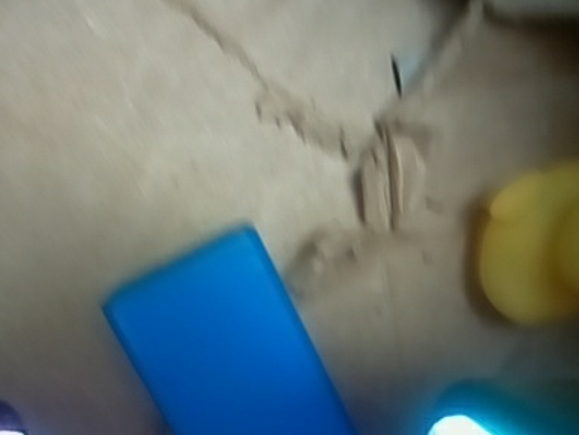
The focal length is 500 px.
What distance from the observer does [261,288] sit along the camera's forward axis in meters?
0.101

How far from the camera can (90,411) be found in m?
0.115

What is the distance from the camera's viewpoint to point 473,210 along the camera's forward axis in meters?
0.131

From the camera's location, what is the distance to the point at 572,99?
0.435ft

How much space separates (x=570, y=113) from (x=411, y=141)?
4.2cm

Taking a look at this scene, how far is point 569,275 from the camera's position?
113 mm

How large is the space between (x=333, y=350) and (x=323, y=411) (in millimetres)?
22

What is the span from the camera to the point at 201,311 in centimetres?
9.8

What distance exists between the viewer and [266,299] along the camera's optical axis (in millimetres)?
101

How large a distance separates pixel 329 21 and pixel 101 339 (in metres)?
0.095

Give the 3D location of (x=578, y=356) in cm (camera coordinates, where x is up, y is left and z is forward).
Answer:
(-3.7, -7.7, 13.7)

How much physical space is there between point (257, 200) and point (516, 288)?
0.208ft

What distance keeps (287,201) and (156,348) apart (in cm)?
4.9

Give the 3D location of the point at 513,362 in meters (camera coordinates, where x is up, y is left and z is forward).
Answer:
(-0.037, -0.059, 0.133)

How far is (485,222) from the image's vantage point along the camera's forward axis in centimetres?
13.0

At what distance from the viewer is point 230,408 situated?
10.0 cm

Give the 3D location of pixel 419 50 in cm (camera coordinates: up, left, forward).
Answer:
(4.0, -3.1, 12.7)
